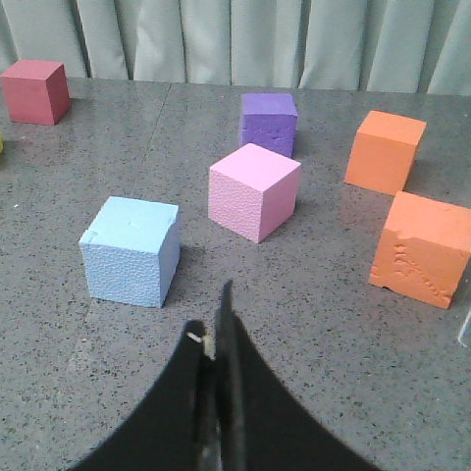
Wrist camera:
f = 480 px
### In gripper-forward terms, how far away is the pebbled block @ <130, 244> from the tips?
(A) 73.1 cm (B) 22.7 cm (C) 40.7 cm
(B)

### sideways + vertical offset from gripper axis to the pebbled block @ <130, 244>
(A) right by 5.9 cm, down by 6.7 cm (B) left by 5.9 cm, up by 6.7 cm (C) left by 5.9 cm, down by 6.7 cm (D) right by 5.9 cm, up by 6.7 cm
(C)

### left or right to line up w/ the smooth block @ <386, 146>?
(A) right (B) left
(A)

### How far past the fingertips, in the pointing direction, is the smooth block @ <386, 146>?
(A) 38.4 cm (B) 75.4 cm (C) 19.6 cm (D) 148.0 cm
(A)

